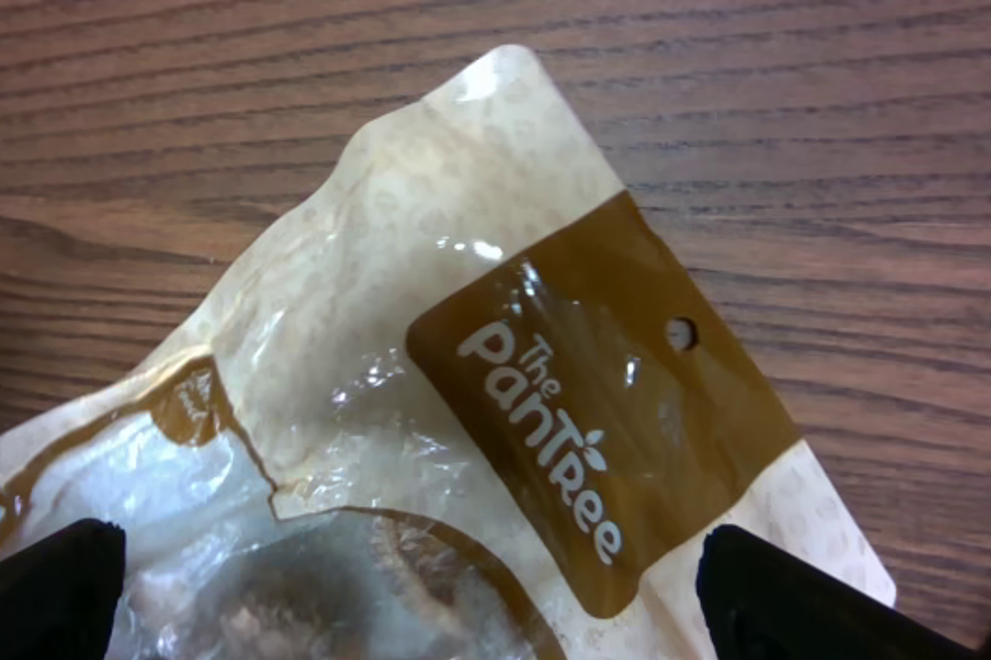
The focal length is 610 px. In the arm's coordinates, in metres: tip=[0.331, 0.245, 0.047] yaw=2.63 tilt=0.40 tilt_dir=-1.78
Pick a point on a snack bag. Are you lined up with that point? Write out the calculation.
Snack bag: pixel (416, 463)
Spot straight below the gripper: (439, 468)
Offset right in the image ≈ -0.005 m
Offset up in the image ≈ 0.001 m
Image right, in the arm's axes = (cos(yaw), sin(yaw)) = (cos(2.63), sin(2.63)) = (-0.872, 0.490)
Image up, in the arm's axes = (-sin(yaw), cos(yaw)) = (-0.490, -0.872)
Move = offset right · image right + offset up · image up = -0.005 · (-0.872, 0.490) + 0.001 · (-0.490, -0.872) = (0.004, -0.003) m
New position = tip + move = (0.331, 0.245) + (0.004, -0.003) = (0.335, 0.242) m
Distance to move = √(0.004² + (-0.003)²) = 0.005 m
Lined up (within 0.02 m)? 0.005 < 0.02, so yes
